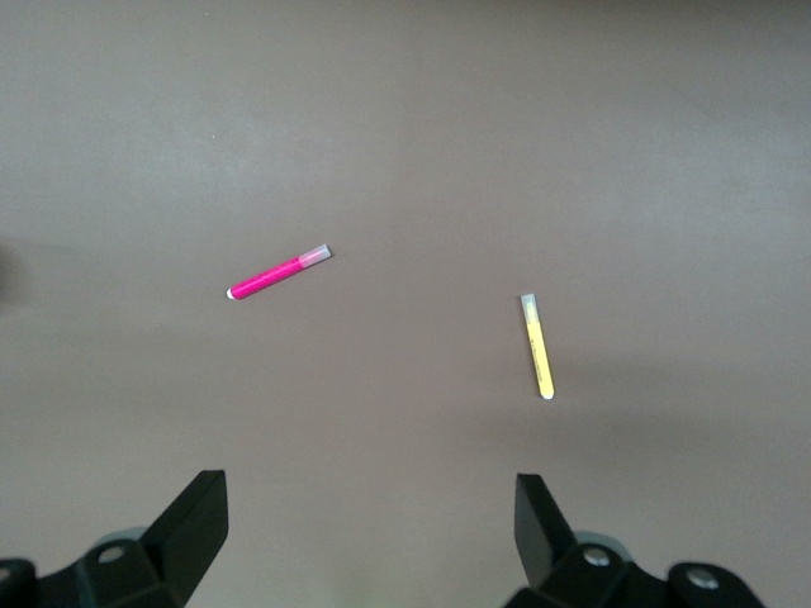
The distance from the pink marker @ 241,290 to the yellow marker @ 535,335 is 35.7 cm.
